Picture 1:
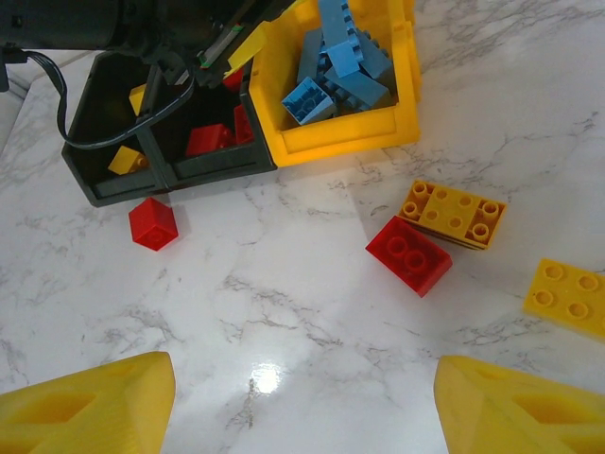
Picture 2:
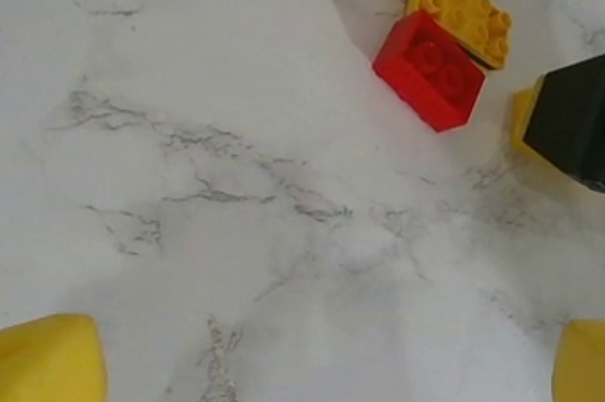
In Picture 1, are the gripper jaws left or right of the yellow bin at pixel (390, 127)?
left
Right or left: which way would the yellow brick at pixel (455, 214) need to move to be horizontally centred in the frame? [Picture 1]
left
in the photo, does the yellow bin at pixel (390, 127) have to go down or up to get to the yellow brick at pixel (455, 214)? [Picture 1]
down
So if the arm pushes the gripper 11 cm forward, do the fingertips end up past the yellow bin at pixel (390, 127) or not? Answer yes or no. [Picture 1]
no
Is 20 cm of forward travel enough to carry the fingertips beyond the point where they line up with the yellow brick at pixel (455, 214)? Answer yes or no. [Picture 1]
yes
